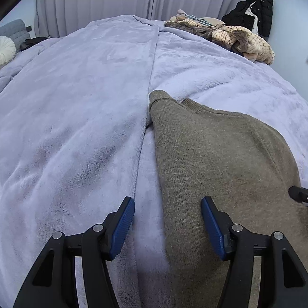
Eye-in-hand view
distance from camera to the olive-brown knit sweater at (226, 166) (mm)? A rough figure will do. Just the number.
134
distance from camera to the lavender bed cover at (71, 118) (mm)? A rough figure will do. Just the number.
207
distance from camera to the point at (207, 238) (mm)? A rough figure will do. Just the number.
93
